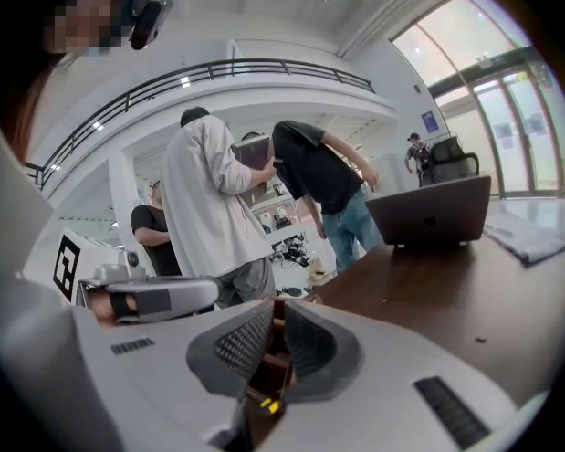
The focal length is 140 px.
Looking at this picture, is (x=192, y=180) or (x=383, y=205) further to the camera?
(x=192, y=180)

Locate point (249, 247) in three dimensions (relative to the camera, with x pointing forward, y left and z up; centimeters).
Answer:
(49.2, 12.0, -7.7)

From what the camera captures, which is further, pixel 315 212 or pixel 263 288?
pixel 315 212

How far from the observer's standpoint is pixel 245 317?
7.2cm

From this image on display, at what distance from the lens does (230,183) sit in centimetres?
41.7

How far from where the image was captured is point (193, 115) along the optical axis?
534 mm

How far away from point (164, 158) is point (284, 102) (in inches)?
70.28

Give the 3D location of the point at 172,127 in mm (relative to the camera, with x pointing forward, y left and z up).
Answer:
(1099, 1212, 1105)

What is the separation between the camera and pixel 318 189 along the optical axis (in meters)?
0.80

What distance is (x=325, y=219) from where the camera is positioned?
0.93 metres

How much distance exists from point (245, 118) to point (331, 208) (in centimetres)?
167.8

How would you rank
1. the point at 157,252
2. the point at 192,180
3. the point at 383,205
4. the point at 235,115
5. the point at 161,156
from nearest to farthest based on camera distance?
the point at 383,205
the point at 192,180
the point at 157,252
the point at 235,115
the point at 161,156

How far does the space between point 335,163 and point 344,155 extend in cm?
7.0

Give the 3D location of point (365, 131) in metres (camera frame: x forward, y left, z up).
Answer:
(3.376, -2.528, 2.869)

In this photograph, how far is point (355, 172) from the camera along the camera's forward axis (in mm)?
705

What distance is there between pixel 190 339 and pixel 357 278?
0.40 meters

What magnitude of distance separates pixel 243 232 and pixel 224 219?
80mm

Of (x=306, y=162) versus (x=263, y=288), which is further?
(x=306, y=162)

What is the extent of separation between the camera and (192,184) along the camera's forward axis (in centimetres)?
40.4

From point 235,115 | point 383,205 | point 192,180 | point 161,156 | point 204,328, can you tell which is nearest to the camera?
point 204,328

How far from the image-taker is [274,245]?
1.90 m

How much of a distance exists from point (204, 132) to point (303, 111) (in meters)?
2.08

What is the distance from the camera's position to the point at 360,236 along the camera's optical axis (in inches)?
30.43
